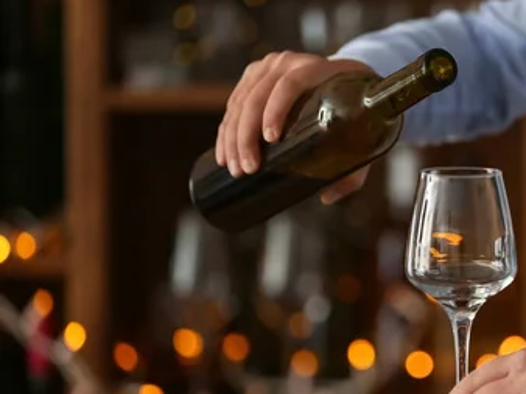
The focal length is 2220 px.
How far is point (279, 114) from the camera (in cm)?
200.8
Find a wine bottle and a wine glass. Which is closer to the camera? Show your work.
Wine bottle: at (319, 142), depth ≈ 202.8 cm
Wine glass: at (461, 245), depth ≈ 183.1 cm
Depths: 183.1 < 202.8
Closer to the camera: wine glass
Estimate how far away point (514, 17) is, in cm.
242.4
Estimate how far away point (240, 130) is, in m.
2.02
